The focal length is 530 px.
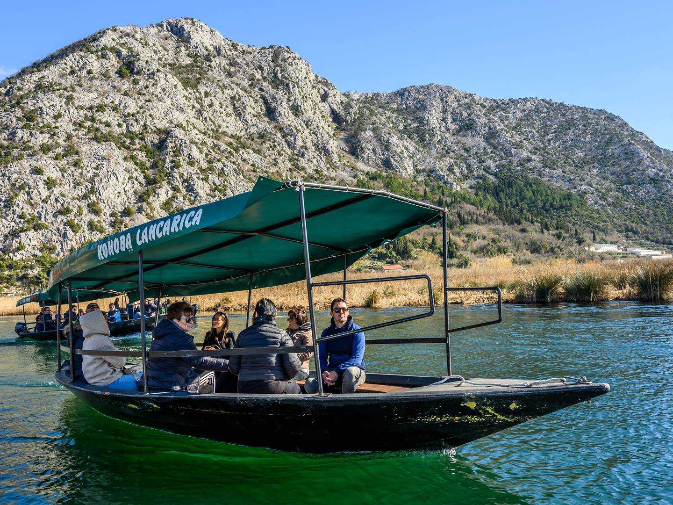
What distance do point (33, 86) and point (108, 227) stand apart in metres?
29.3

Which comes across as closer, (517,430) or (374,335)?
(517,430)

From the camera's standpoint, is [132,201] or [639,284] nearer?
[639,284]

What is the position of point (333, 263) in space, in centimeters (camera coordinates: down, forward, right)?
(19, 926, -6)

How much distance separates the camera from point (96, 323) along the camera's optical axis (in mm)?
7718

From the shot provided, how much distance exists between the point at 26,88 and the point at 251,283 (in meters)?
82.8

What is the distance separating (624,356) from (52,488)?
12.2 metres

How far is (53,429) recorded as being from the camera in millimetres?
8489

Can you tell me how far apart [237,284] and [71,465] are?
199 inches

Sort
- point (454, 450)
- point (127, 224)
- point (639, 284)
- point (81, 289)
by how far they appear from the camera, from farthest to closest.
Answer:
point (127, 224), point (639, 284), point (81, 289), point (454, 450)

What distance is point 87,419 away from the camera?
29.8 ft

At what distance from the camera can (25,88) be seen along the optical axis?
76327 millimetres

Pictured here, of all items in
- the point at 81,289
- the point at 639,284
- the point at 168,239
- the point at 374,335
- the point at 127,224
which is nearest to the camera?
the point at 168,239

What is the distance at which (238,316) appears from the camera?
29.3 meters

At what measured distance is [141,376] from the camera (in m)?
8.31

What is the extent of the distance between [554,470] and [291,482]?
2.91m

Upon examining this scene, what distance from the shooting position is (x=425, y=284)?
31.4 metres

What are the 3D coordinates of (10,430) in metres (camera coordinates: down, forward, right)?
(2.92, 8.45, -5.33)

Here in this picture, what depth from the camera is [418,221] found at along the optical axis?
7.43 metres

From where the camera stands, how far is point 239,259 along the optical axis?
8863 millimetres

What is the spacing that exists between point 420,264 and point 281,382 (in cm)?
5616

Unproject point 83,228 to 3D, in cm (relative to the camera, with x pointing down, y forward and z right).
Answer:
(-296, 6406, -3124)
